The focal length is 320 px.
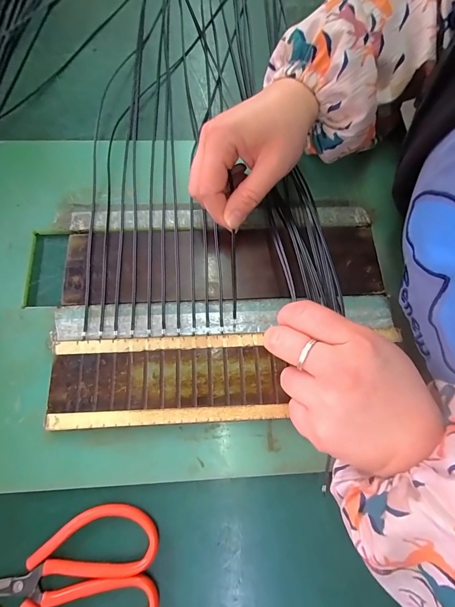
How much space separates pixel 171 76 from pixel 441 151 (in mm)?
293

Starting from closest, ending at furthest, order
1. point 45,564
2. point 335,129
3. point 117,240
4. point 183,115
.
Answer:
1. point 45,564
2. point 335,129
3. point 117,240
4. point 183,115

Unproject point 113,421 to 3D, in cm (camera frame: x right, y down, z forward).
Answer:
(-8.2, 8.4, 22.8)

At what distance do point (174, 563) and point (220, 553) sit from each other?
0.104ft

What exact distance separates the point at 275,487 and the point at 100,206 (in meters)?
0.27

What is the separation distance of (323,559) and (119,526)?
0.14 m

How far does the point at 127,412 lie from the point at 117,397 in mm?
13

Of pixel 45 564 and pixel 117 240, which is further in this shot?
pixel 117 240

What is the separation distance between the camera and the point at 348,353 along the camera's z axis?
18.1 cm

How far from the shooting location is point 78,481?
0.22 m

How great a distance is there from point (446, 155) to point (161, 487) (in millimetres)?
281

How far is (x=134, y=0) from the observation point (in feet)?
1.27

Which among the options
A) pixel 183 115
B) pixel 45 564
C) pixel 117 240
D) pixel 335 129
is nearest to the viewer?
pixel 45 564

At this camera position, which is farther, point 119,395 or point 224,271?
point 224,271

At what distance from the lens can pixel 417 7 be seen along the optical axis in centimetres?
24.1

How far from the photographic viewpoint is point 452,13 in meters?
0.24

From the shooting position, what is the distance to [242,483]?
8.83 inches

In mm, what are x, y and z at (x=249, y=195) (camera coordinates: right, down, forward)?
(17, -82, 241)

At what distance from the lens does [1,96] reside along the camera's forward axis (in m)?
0.33

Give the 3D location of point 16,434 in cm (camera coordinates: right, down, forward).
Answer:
(-15.1, 9.4, 22.8)

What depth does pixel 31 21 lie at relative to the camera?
35.5 cm

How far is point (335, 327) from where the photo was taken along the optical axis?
7.52 inches
